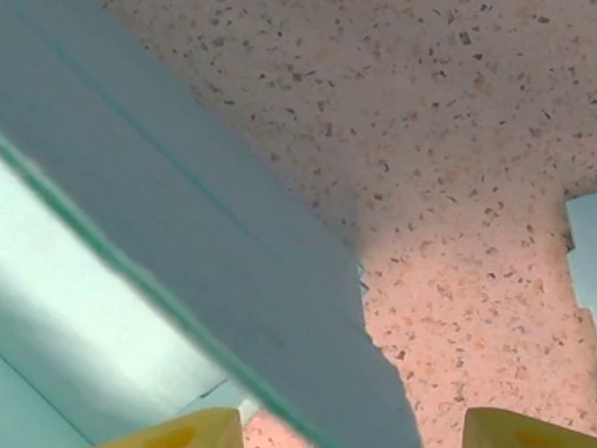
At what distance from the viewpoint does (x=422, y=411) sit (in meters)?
0.213

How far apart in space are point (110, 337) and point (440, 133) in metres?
0.129

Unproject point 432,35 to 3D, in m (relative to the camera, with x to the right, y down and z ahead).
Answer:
(0.046, -0.065, 0.214)

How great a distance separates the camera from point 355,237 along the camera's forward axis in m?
0.214

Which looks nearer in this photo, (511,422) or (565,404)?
(511,422)

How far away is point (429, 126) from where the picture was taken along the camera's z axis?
214 millimetres

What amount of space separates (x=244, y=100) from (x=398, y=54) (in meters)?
0.054

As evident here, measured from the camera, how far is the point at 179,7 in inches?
8.53

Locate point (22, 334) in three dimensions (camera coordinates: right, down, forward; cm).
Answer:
(-9.0, 3.6, 21.6)

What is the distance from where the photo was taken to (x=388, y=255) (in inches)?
8.42

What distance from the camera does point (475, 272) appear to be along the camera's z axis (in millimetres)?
213

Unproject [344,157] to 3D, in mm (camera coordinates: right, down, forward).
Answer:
(16, -22, 214)

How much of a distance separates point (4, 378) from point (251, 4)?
146mm

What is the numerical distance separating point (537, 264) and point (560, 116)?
51 mm

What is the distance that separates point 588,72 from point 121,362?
18.5cm

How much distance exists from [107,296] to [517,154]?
0.476 ft

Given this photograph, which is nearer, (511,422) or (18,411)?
(511,422)

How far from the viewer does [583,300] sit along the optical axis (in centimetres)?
20.9

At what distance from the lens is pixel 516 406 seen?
0.212 metres

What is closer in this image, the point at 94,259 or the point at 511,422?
the point at 511,422

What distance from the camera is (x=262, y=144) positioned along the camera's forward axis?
0.706 ft
